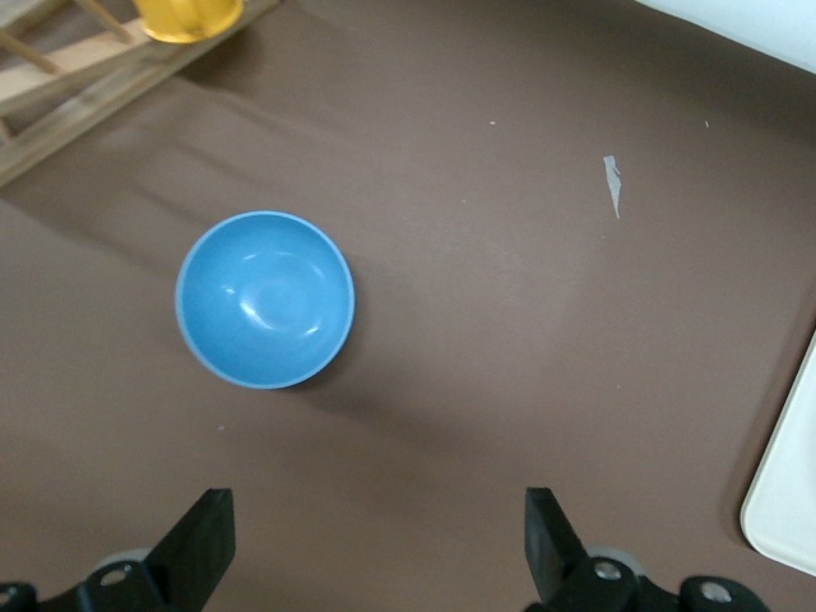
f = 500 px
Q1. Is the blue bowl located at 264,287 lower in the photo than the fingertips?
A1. No.

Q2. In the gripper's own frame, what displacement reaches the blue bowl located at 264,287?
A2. 11.4 cm to the left; 6.0 cm up; 25.4 cm forward.

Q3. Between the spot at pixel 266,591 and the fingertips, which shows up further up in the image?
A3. The fingertips.

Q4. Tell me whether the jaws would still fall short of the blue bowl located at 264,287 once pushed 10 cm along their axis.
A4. Yes.

